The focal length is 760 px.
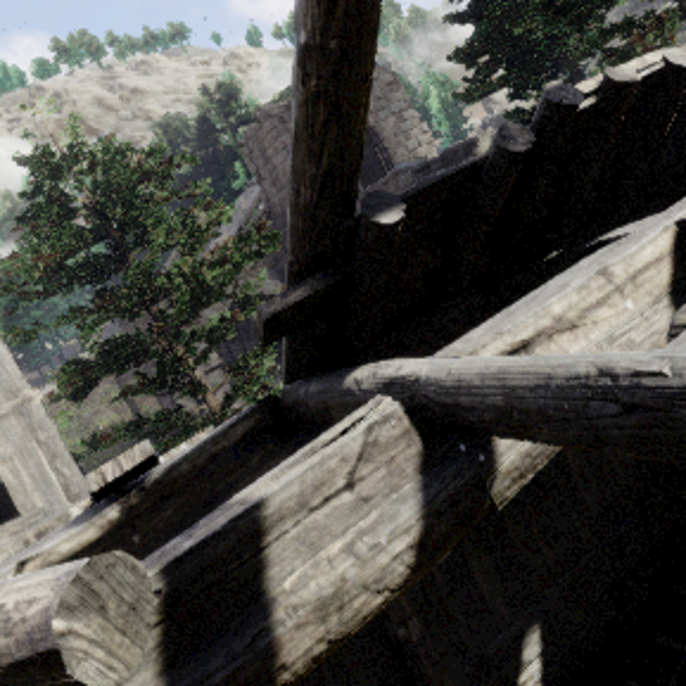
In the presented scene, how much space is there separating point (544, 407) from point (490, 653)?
4.61 m

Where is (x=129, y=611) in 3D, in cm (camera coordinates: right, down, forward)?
(-77, 96, 321)

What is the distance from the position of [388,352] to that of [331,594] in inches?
125

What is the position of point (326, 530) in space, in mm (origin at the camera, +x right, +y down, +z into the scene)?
(-52, 886, 4015)

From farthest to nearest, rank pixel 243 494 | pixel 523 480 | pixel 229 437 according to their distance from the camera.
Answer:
pixel 229 437, pixel 523 480, pixel 243 494

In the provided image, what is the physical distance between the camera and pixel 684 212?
5.01 metres

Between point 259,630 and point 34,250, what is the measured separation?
1276cm

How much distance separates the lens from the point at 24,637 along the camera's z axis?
3049 millimetres

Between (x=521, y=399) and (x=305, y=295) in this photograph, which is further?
(x=305, y=295)

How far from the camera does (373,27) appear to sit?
148 inches

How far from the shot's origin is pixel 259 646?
3799mm

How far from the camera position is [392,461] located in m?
4.16

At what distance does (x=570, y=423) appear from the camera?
3170 millimetres

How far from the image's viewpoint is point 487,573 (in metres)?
7.29

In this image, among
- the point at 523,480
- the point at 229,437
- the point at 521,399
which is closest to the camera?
the point at 521,399

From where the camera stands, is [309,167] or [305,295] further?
[305,295]

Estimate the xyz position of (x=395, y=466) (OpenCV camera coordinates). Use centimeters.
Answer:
(30, 62, 417)

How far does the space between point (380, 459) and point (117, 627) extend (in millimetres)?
1484

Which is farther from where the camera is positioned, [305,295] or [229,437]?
[229,437]

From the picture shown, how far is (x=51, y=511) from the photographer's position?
45.4ft

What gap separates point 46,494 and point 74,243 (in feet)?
15.4

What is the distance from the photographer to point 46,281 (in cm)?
1624

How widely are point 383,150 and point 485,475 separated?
27.3m
